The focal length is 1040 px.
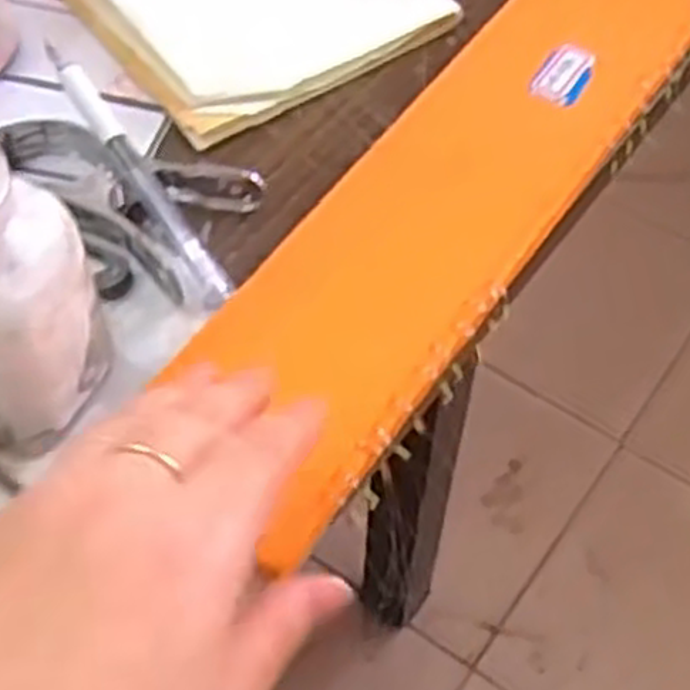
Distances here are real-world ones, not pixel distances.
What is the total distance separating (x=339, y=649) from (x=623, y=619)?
0.912 ft

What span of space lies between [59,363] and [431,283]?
5.61 inches

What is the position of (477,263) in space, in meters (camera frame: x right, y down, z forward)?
(0.051, -0.031, 0.402)

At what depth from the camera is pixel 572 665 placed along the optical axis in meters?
1.000

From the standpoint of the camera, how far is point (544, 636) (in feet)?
3.328

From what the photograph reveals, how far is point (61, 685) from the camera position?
0.697 ft

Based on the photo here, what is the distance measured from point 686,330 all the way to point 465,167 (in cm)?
86.3

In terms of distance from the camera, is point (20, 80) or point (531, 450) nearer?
point (20, 80)

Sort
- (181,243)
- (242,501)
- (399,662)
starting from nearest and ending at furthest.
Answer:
(242,501) → (181,243) → (399,662)

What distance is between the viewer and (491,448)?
3.664ft

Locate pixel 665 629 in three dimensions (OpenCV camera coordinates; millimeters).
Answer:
(309, 274, 1008)

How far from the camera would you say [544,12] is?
1.598 ft

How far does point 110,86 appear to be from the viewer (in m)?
0.473

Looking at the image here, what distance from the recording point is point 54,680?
213 millimetres

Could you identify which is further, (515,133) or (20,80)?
(20,80)

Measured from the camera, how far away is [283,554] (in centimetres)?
33.9

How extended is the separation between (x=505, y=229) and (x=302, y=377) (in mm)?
104

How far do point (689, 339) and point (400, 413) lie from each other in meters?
0.923

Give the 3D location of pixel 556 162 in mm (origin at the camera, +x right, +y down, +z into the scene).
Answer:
(87, -75, 431)

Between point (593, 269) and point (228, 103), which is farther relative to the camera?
point (593, 269)

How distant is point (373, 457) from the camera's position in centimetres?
35.9

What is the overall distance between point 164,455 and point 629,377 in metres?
1.052

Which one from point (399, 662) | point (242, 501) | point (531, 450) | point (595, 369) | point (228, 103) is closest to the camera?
point (242, 501)
